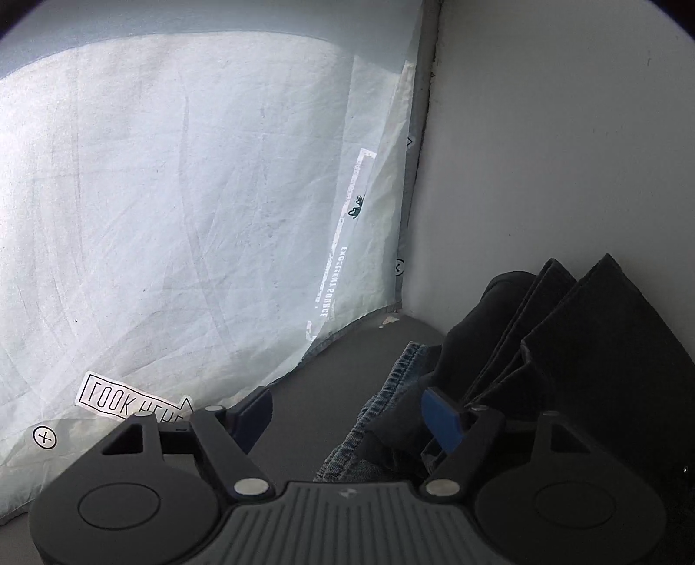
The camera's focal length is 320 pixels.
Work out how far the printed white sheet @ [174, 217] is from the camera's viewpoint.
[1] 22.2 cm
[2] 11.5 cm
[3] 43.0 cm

1

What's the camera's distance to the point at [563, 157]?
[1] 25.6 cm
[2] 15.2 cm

1

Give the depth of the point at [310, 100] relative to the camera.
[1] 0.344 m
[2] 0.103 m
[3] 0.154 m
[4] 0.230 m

4

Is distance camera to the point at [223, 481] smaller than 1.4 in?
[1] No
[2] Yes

1

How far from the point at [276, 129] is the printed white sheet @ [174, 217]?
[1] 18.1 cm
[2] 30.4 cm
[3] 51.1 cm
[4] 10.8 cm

4

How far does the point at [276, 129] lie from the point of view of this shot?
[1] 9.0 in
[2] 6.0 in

1

